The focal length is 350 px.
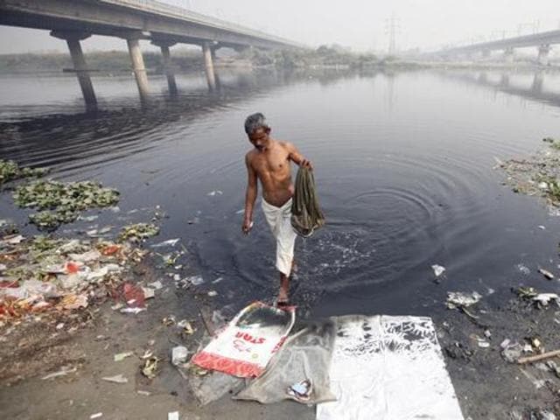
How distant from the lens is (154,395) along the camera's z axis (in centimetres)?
397

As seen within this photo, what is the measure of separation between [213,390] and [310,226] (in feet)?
8.18

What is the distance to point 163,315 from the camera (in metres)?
5.32

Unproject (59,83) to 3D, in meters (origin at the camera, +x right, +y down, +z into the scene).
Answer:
(-30.04, -17.19, 47.75)

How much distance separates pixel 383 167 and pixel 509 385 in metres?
8.47

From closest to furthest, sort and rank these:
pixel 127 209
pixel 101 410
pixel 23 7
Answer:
pixel 101 410 < pixel 127 209 < pixel 23 7

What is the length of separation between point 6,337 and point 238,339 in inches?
127

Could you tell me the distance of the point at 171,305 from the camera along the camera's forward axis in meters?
5.54

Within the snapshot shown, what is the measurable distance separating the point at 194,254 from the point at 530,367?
557cm

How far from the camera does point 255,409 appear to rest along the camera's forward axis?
3.76 metres

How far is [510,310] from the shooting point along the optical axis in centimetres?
512

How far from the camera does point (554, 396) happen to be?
376cm

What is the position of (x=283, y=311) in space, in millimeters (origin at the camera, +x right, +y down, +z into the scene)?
(57, 1479, 5098)

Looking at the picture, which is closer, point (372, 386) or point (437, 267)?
point (372, 386)

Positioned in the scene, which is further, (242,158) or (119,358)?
(242,158)

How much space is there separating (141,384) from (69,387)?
2.71ft

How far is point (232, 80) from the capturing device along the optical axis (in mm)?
50125

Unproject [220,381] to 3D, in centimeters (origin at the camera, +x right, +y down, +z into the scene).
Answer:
(-70, 200, 411)

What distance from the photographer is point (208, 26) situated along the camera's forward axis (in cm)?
6209

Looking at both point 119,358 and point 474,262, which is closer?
point 119,358

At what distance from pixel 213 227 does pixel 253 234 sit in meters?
1.10

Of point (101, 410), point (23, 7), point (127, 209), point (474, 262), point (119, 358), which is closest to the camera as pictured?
point (101, 410)

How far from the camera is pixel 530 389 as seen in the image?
3857 millimetres
